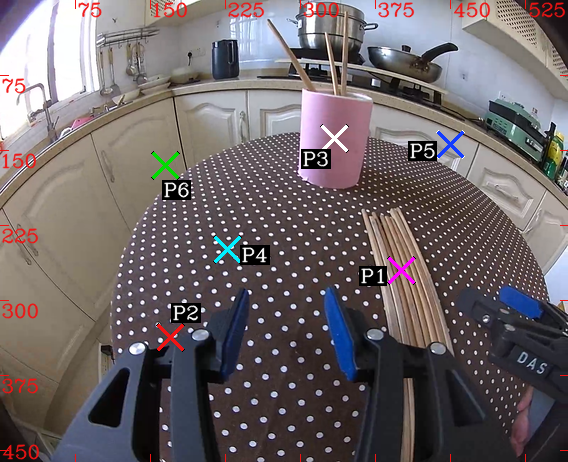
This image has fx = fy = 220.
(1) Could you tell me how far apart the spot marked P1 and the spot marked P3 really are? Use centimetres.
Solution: approximately 14.7 cm
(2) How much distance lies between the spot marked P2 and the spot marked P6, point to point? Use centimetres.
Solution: approximately 100.6 cm
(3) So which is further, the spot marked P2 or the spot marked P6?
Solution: the spot marked P6
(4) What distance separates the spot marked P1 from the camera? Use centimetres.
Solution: approximately 16.3 cm
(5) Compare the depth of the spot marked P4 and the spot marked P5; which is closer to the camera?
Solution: the spot marked P4
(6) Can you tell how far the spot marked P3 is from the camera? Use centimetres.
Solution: approximately 21.1 cm
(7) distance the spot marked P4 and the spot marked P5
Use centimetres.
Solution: approximately 71.9 cm
